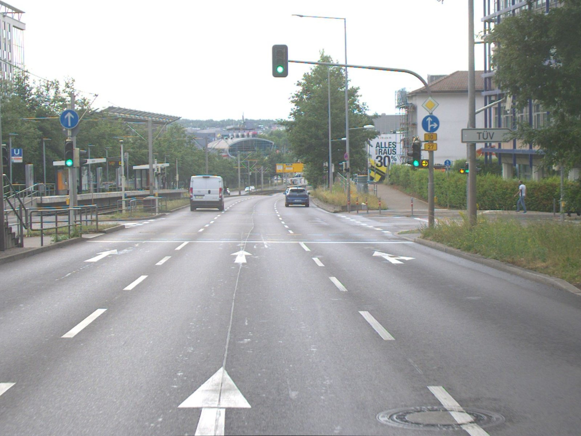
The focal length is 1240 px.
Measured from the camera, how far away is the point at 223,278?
803 inches

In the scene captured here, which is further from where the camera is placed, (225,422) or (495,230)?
(495,230)

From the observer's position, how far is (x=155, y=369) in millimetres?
10402

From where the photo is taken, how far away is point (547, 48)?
22.0m

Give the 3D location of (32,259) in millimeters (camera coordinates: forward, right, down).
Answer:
(24892, -5181, 819)

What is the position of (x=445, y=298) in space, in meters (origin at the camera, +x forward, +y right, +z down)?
(17.07, 2.12, 1.10)

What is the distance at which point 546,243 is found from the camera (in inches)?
940

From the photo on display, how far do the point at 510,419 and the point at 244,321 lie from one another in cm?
611

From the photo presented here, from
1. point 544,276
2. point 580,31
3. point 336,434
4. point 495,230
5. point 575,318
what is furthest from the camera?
point 495,230

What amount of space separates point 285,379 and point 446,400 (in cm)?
162

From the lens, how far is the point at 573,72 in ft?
69.7

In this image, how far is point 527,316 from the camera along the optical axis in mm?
14721

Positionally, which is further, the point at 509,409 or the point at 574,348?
the point at 574,348

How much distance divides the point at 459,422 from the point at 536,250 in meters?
15.5

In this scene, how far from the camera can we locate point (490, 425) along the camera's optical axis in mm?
7969

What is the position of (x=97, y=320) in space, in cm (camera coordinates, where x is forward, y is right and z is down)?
(1394, -217, 115)

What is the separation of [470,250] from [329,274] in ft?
23.4

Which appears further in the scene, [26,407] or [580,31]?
[580,31]

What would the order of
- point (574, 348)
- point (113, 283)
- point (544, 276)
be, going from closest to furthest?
point (574, 348) < point (113, 283) < point (544, 276)

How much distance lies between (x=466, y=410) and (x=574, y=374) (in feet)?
6.58

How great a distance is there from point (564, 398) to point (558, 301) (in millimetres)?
7822

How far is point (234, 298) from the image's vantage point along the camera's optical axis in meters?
16.8

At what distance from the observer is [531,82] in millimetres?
21366
